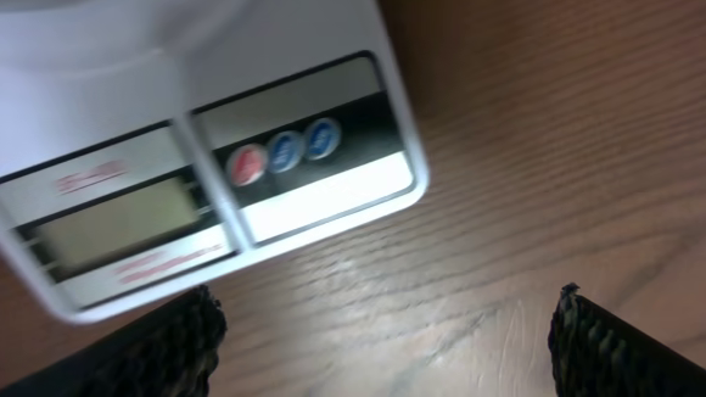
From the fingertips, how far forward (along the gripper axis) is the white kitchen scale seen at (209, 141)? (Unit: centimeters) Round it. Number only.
6
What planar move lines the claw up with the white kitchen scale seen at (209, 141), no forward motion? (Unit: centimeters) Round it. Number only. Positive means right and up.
[-6, 2]
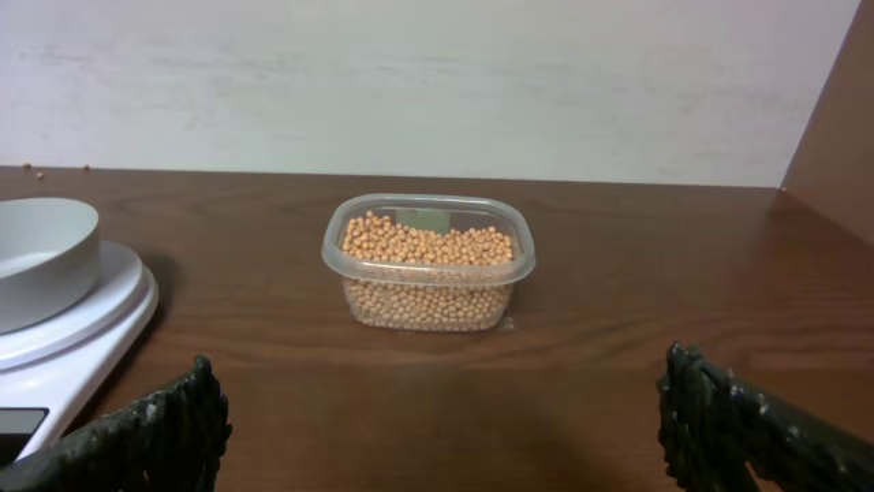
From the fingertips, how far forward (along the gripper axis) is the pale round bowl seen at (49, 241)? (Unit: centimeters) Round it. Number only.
23
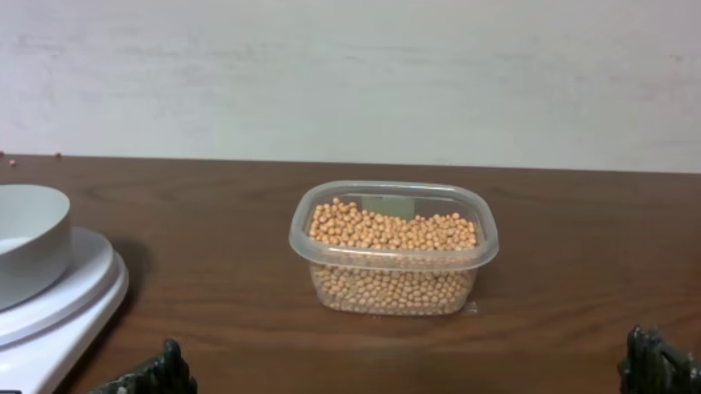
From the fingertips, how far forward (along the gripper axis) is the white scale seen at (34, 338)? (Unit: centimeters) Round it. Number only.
16
